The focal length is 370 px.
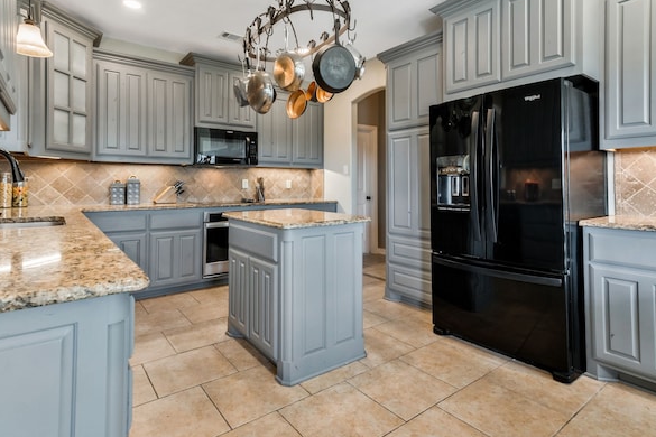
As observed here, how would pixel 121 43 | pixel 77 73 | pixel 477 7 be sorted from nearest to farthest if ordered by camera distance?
pixel 477 7 → pixel 77 73 → pixel 121 43

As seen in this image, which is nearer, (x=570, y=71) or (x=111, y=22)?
(x=570, y=71)

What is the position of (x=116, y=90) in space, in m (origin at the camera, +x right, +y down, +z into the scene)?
(-2.14, -1.29, 3.66)

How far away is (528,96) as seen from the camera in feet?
7.21

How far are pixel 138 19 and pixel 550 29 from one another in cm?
336

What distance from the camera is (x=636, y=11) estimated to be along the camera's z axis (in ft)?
7.20

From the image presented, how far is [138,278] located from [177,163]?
3.57m

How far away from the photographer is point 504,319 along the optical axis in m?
2.39

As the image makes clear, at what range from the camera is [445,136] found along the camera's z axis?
2691mm

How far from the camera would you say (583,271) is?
2178 millimetres

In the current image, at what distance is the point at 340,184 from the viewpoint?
5.09m

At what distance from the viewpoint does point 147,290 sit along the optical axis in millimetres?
3642

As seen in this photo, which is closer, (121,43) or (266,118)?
(121,43)

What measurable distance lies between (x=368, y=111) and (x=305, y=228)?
4432mm

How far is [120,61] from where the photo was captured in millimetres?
3658

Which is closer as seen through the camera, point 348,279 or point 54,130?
point 348,279

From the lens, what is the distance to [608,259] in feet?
6.84

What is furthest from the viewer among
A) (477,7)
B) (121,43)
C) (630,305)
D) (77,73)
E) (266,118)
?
(266,118)

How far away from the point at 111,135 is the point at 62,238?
265 cm

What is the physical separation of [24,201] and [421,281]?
348cm

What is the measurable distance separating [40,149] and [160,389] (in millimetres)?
2259

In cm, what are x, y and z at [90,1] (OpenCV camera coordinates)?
(-197, -179, 298)

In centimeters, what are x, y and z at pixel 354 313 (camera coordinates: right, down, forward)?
(17, 60, 237)
